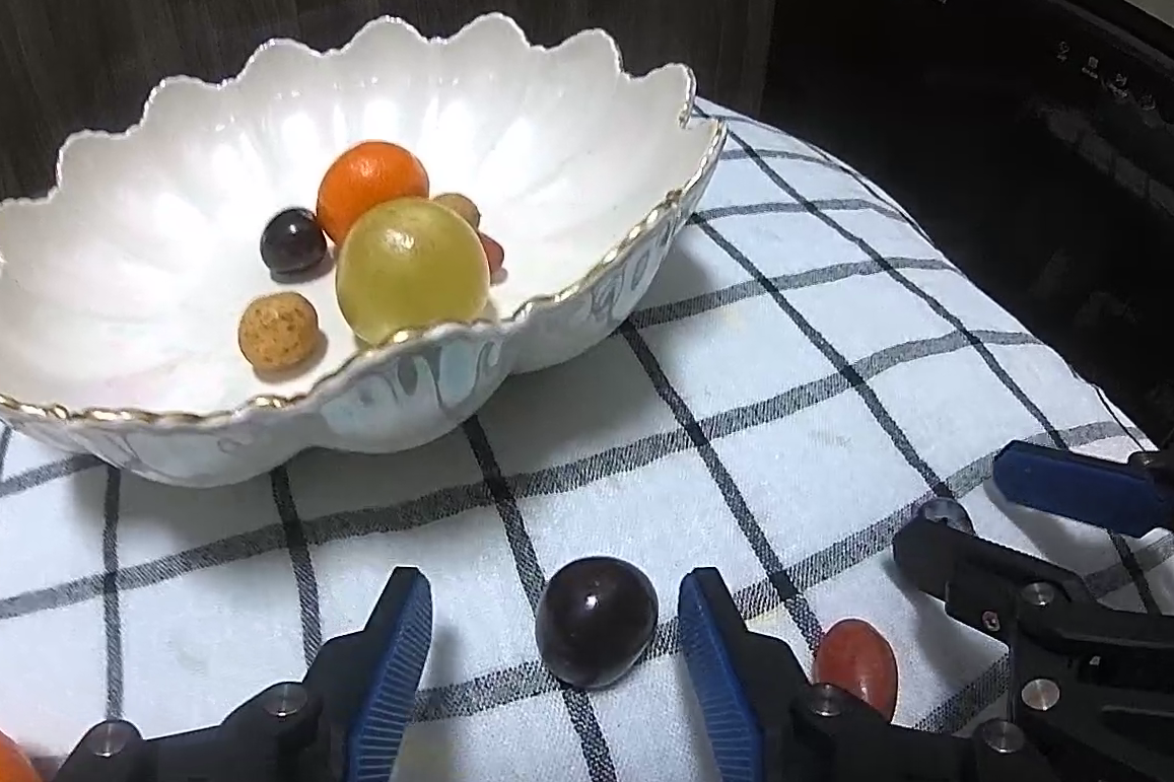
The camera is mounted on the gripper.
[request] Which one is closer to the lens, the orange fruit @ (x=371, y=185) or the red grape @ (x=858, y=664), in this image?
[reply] The red grape.
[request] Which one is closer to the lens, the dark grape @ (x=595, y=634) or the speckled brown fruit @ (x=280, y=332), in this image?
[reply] The dark grape.
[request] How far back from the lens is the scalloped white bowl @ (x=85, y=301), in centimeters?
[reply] 19.2 centimeters.
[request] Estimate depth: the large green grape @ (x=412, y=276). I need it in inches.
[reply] 6.6 inches.
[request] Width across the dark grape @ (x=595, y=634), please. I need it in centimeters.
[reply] 2.6 centimeters.
